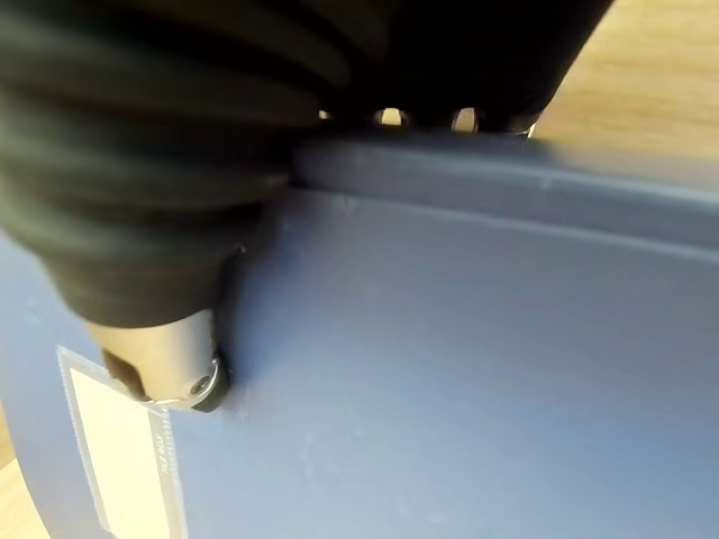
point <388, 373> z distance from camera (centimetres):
7.7
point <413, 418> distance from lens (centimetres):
7.8
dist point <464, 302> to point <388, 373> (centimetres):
2.4
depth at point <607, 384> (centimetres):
5.9
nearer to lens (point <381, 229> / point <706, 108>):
point <381, 229>
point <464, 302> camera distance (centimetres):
6.4
